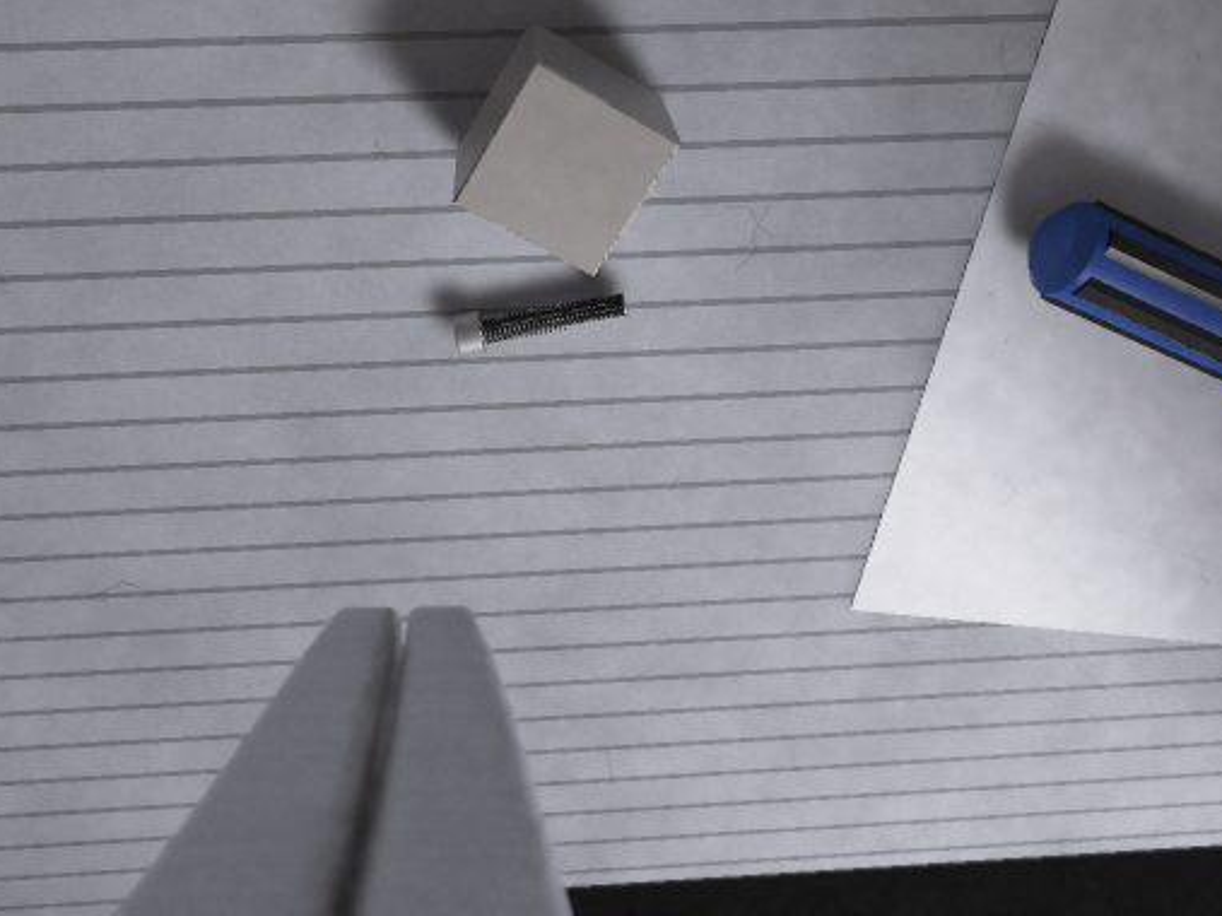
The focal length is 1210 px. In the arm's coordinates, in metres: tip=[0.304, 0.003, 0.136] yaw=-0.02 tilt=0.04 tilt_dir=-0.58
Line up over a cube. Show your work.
Cube: at (562, 150)
Going straight down, the gripper lands at: (456, 126)
Error right in the image ≈ 0.019 m
Error up in the image ≈ 0.004 m
Image right, in the arm's axes = (cos(yaw), sin(yaw)) = (cos(-0.02), sin(-0.02)) = (1.000, -0.020)
Image up, in the arm's axes = (-sin(yaw), cos(yaw)) = (0.020, 1.000)
Move = error right · image right + error up · image up = 0.019 · (1.000, -0.020) + 0.004 · (0.020, 1.000) = (0.019, 0.004) m
New position = tip + move = (0.304, 0.003) + (0.019, 0.004) = (0.323, 0.007) m
Distance to move = √(0.019² + 0.004²) = 0.019 m
Lined up before the move (within 0.02 m)? 0.019 < 0.02, so yes
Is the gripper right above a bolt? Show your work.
Bolt: at (529, 324)
Going straight down, the gripper lands at: (456, 126)
Error right in the image ≈ 0.013 m
Error up in the image ≈ -0.040 m
Image right, in the arm's axes = (cos(yaw), sin(yaw)) = (cos(-0.02), sin(-0.02)) = (1.000, -0.020)
Image up, in the arm's axes = (-sin(yaw), cos(yaw)) = (0.020, 1.000)
Move = error right · image right + error up · image up = 0.013 · (1.000, -0.020) + (-0.040) · (0.020, 1.000) = (0.012, -0.040) m
New position = tip + move = (0.304, 0.003) + (0.012, -0.040) = (0.316, -0.037) m
Distance to move = √(0.012² + (-0.040)²) = 0.042 m
Lined up (within 0.02 m)? 0.042 ≥ 0.02, so no
